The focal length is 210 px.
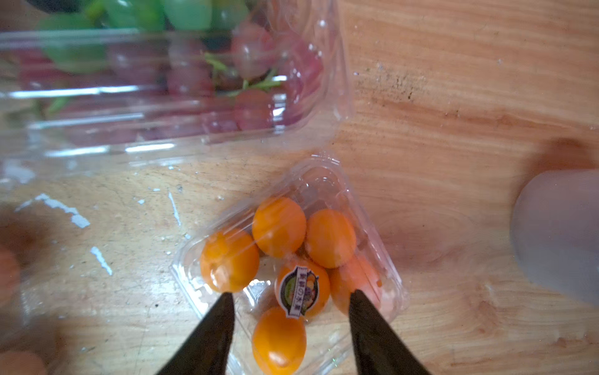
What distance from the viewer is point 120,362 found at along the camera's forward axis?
0.132 meters

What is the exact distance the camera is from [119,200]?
0.132 metres

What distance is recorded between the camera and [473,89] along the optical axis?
0.171 m

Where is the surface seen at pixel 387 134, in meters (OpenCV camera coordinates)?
(0.072, -0.035, 0.160)

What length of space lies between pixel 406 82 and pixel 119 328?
255 mm

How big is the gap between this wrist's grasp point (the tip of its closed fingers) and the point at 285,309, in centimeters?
2.7

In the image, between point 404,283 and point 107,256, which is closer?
point 107,256

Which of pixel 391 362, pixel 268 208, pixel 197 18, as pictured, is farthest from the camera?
pixel 268 208

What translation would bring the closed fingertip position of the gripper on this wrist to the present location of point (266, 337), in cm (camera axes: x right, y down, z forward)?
(-1.6, 3.4, 2.7)

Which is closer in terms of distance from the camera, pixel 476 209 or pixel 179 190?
pixel 179 190

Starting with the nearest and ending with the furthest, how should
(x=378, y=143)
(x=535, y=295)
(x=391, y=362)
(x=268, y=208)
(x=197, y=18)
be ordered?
(x=391, y=362)
(x=197, y=18)
(x=268, y=208)
(x=378, y=143)
(x=535, y=295)

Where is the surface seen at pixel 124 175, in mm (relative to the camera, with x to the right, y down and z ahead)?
(-108, -4, 133)

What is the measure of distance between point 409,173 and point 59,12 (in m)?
0.205

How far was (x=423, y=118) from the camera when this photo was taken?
165 millimetres

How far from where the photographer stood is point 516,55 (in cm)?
17.8

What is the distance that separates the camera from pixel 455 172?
16.9cm

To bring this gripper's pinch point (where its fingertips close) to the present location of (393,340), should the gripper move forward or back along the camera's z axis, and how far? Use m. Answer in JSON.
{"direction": "back", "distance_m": 0.030}

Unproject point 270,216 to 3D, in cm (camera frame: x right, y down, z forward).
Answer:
(-1.3, 1.8, 11.7)

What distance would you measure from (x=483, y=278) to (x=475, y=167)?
8.6 cm

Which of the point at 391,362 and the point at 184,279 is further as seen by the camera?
the point at 184,279

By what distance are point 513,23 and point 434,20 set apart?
76 millimetres

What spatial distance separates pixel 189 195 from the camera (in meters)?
0.138

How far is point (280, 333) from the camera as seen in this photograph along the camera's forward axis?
0.404 ft

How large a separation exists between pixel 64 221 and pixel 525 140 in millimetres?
346

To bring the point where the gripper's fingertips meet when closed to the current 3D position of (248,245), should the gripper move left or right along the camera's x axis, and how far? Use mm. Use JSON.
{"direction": "left", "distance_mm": 25}

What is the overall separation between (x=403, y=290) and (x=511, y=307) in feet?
0.339

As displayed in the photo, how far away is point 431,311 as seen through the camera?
16.6cm
